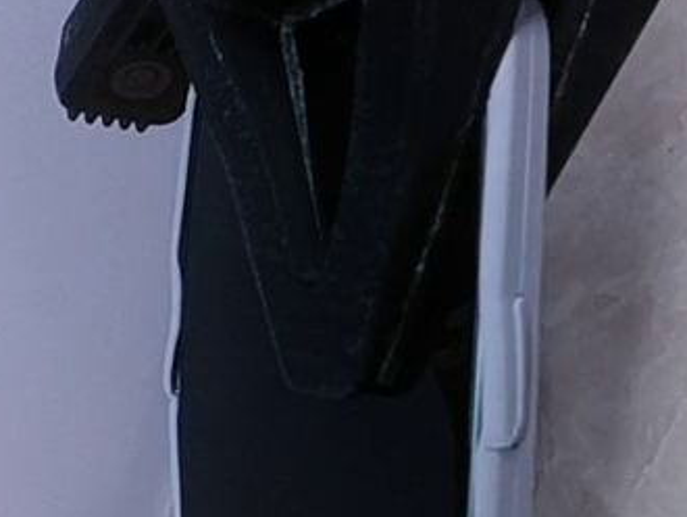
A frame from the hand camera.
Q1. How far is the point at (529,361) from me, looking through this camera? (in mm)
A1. 85 mm

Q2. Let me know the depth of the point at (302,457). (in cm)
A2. 10.8 cm

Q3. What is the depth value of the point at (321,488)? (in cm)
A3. 10.4 cm

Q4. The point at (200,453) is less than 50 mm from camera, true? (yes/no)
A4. no

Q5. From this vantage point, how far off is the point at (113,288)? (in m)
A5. 0.615 m

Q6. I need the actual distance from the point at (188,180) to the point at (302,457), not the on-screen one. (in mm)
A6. 54 mm

